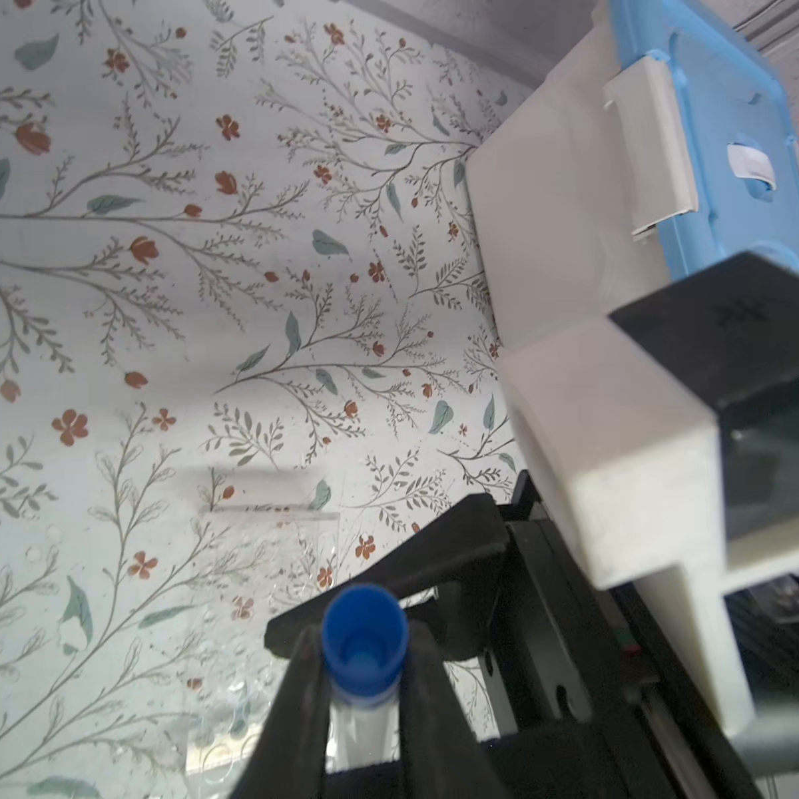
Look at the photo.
If the blue cap located at (364, 620) were turned to face the blue lid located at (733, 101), would it be facing to the right or left in the photo? Answer in JSON. -> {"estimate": "right"}
Turning the camera which way, left or right, would fail to move the blue lid toward the centre of the frame? Answer in JSON. -> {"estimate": "left"}
